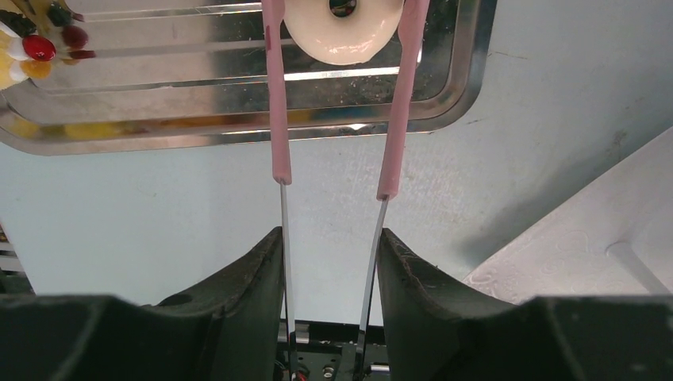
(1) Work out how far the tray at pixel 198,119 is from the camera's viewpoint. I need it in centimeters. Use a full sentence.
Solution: The depth of the tray at pixel 198,119 is 25.0cm.
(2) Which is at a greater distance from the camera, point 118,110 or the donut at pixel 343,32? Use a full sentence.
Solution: Of point 118,110 and the donut at pixel 343,32, the more remote from the camera is point 118,110.
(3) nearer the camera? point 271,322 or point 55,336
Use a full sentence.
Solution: Of point 271,322 and point 55,336, the one in front from the camera's view is point 55,336.
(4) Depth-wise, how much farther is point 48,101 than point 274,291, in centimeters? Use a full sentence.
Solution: With point 274,291 set to zero depth, point 48,101 sits at 14.0cm.
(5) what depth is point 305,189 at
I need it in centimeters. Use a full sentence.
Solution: The z-distance from the camera to point 305,189 is 29.0cm.
